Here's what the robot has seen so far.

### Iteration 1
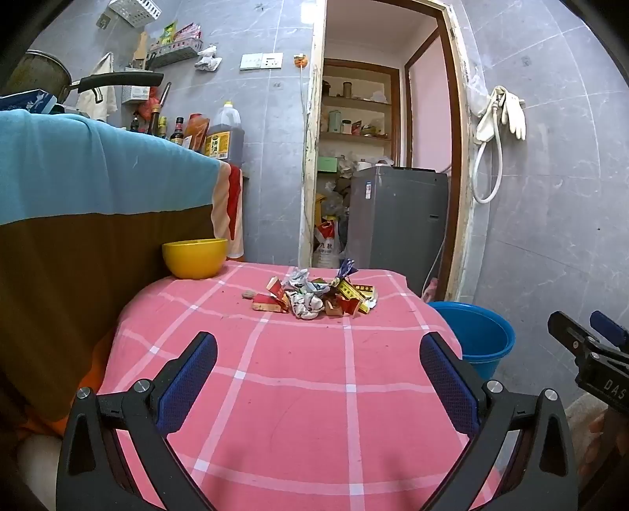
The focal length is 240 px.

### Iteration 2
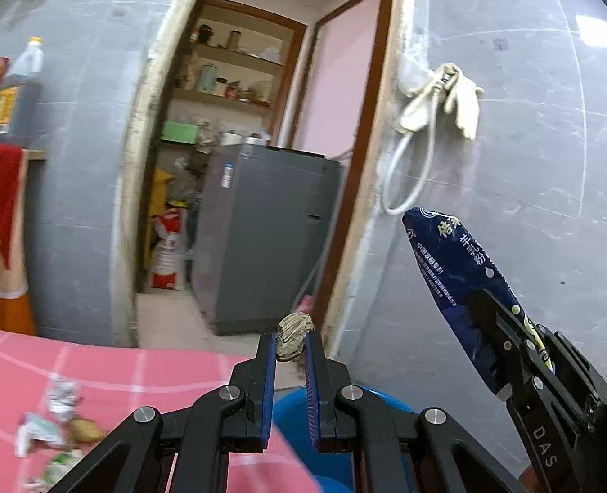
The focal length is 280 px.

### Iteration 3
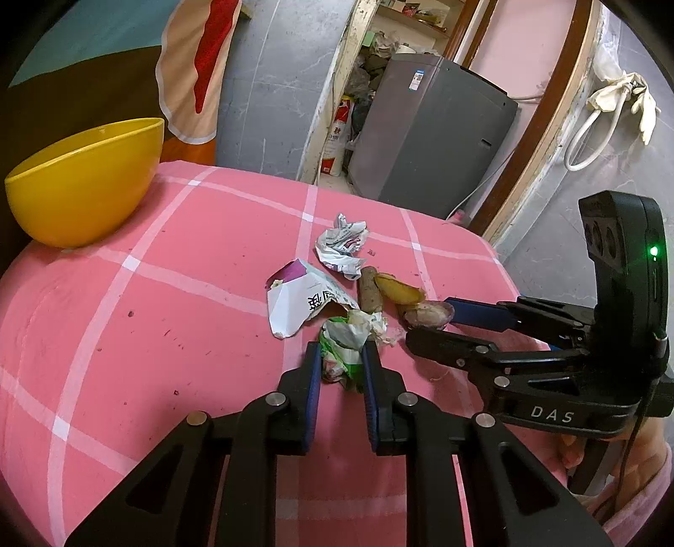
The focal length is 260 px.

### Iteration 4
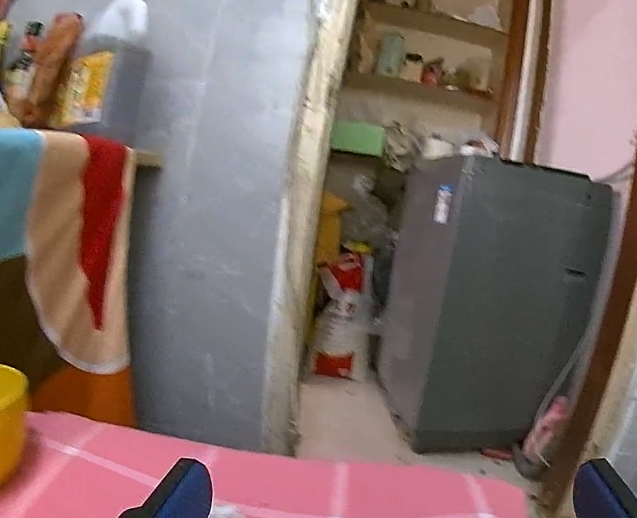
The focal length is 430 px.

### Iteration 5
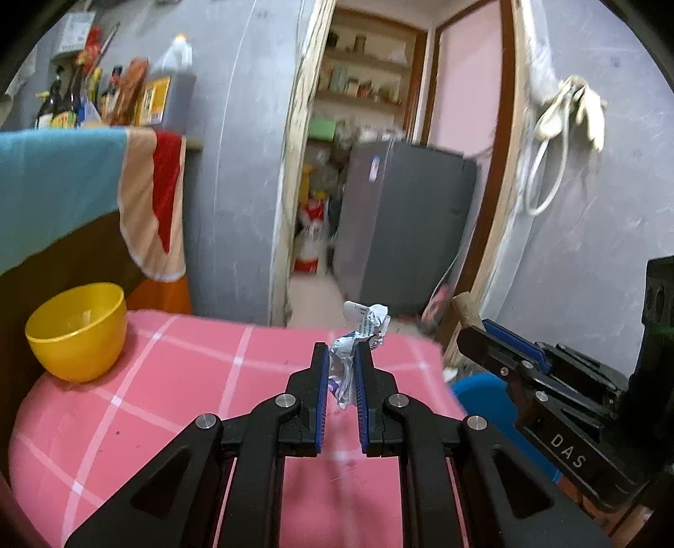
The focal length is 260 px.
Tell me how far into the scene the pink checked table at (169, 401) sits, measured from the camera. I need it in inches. 7.1
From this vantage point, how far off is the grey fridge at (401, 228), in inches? 41.8
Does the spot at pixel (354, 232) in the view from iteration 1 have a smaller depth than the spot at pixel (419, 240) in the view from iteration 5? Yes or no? no
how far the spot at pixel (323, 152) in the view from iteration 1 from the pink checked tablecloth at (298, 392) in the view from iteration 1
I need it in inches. 83.9
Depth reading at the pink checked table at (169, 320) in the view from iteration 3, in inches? 4.2
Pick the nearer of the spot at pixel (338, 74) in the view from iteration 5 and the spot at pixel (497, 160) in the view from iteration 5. spot at pixel (497, 160) in the view from iteration 5
